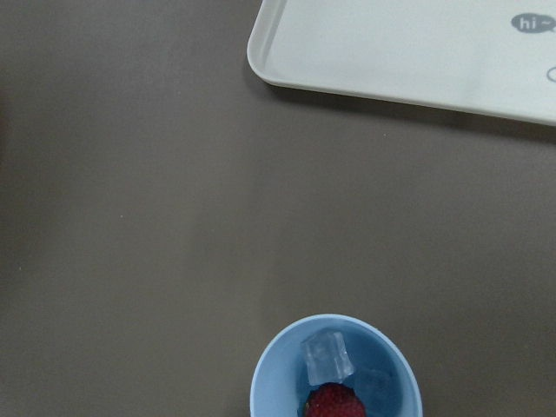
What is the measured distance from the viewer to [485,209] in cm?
25.9

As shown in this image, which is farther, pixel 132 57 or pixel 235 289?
pixel 132 57

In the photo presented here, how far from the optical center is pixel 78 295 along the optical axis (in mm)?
321

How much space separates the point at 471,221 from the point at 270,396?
0.541ft

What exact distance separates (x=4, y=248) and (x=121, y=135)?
14.4 centimetres

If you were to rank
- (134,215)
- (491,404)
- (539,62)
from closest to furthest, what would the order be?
(491,404)
(539,62)
(134,215)

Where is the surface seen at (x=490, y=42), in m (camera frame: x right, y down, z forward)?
(0.150, -0.117, 0.285)

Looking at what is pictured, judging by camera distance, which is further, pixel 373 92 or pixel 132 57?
pixel 132 57

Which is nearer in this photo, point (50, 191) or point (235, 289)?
point (235, 289)

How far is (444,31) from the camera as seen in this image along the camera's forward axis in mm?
296

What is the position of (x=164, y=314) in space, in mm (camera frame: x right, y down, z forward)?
(-85, 79, 298)

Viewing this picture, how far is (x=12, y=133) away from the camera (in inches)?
15.28

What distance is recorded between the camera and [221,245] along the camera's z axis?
300 millimetres

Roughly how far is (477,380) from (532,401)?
3.0cm

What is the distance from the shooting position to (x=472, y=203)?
26.2 cm

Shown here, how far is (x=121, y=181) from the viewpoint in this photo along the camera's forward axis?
1.113 feet

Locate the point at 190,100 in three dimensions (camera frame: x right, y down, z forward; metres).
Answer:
(-0.075, -0.091, 0.342)

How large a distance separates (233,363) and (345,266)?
0.102 meters

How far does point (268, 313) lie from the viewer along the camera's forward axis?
278 mm

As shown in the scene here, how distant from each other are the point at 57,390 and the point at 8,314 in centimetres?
8.2

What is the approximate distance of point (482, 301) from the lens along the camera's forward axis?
24.6 cm

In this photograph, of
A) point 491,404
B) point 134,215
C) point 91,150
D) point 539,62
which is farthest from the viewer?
point 91,150

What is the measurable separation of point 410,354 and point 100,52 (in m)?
0.374
